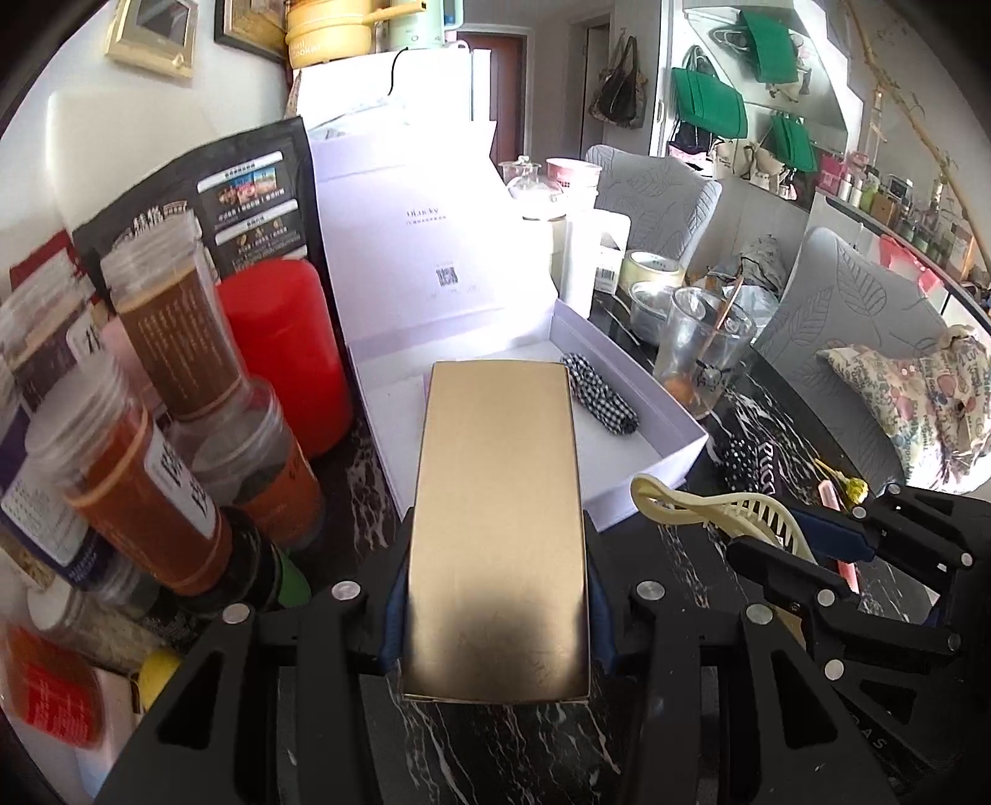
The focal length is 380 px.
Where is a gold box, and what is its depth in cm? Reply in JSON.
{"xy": [497, 616], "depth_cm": 8.3}
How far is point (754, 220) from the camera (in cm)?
164.0
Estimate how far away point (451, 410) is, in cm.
11.2
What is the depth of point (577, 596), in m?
0.085
